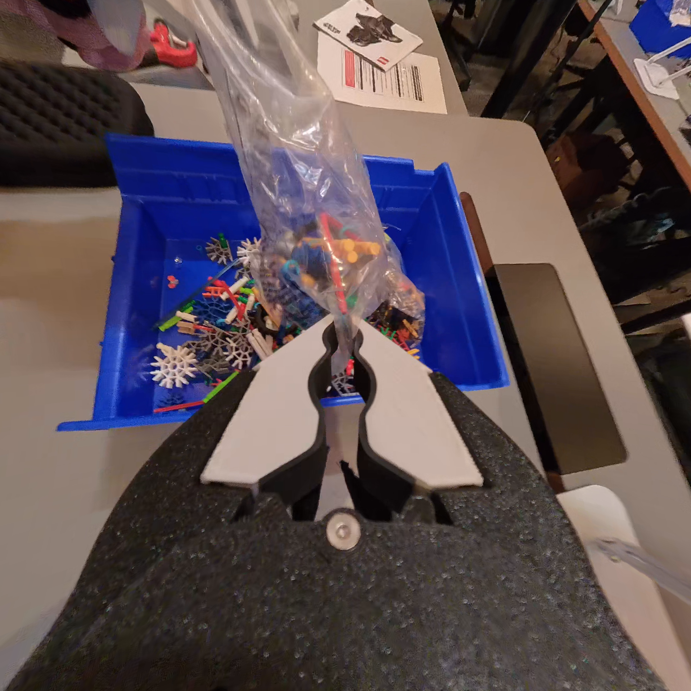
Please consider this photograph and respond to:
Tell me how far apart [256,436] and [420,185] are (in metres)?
0.296

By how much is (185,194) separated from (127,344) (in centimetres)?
14.3

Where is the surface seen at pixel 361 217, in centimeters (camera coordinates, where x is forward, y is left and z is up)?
(13.2, -0.7, 5.8)

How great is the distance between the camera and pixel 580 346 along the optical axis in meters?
0.362

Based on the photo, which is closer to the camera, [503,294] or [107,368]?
[107,368]

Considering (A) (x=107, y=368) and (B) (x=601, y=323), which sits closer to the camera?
(A) (x=107, y=368)

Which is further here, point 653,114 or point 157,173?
point 653,114

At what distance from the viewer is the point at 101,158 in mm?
288

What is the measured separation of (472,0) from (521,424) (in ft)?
9.390

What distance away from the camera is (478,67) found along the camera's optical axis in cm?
227.5

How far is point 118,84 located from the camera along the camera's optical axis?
1.028ft

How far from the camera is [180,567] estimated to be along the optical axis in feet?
0.153

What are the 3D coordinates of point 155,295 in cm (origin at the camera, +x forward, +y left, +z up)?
(27.6, 18.1, 4.8)

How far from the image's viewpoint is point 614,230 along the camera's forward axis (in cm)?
175.5

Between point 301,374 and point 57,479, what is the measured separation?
0.888 ft

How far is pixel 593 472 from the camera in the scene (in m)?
0.313

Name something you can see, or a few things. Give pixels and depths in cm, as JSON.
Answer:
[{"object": "bin", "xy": [179, 187], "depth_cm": 25.5}]

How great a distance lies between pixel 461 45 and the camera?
7.202ft
